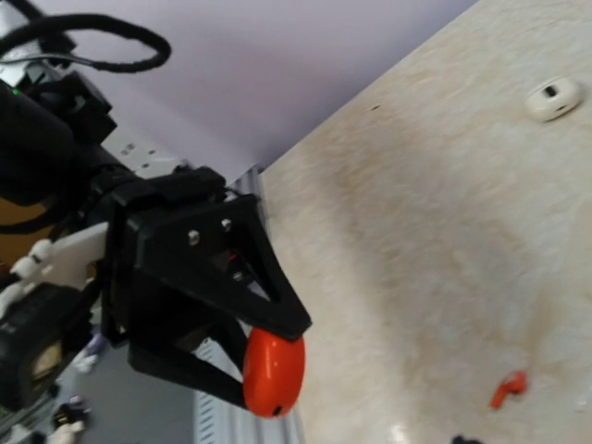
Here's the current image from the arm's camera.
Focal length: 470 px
At what distance from the camera does pixel (x=462, y=13) appear, in inches? 29.7 inches
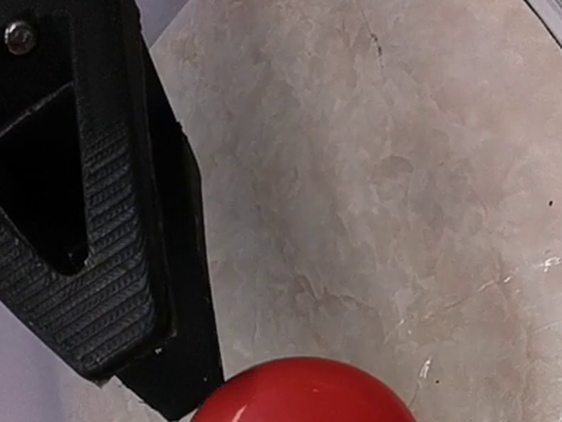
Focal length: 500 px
At what distance from the camera does pixel (x=49, y=90) appear, in inches? 3.7 inches
